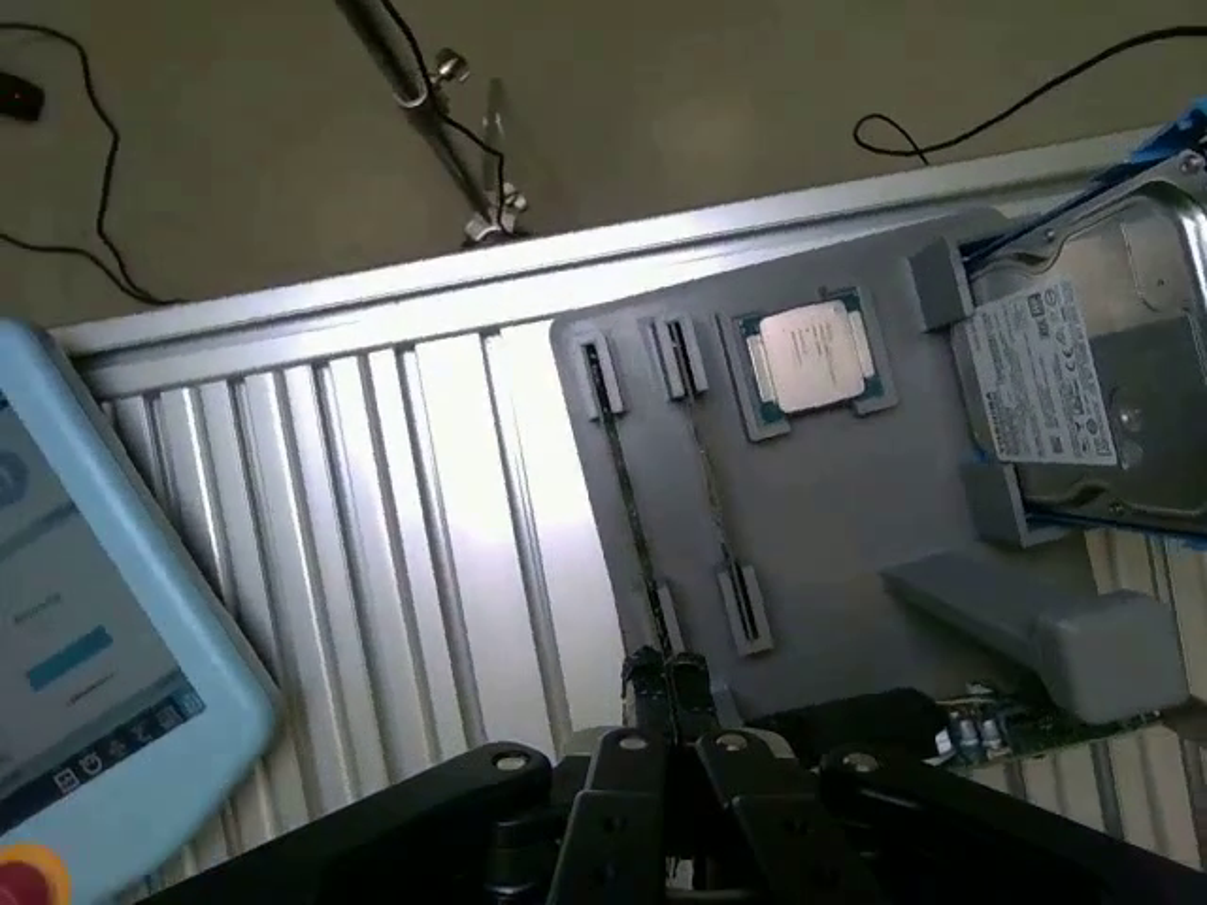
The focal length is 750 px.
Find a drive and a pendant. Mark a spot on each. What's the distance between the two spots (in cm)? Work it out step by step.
Drive: pixel (1094, 378), depth ≈ 22.7 cm
Pendant: pixel (85, 632), depth ≈ 30.1 cm
Gap across the image ≈ 37.6 cm
Depth gap = 30.1 - 22.7 = 7.4 cm
Distance = √(gap across the image² + depth gap²) = √(37.6² + 7.4²) = 38.3 cm
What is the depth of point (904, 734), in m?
0.26
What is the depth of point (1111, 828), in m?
0.33
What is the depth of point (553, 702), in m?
0.34
